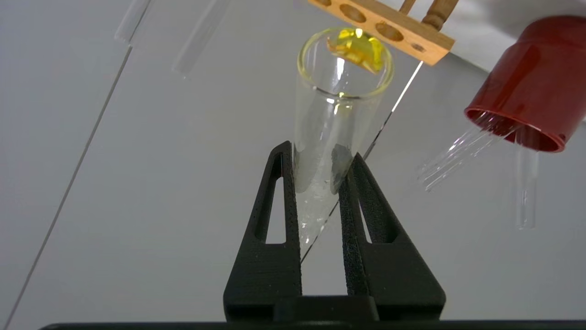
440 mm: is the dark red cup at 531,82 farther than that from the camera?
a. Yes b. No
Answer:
b
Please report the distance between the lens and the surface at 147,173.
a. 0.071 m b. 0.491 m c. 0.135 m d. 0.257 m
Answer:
b
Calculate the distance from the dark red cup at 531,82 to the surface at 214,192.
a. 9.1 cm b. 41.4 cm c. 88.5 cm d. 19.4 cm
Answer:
b
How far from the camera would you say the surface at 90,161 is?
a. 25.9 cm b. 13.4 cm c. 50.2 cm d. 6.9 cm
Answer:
c
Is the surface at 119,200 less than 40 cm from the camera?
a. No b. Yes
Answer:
a
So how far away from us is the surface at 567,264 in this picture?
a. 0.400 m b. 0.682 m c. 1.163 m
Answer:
a
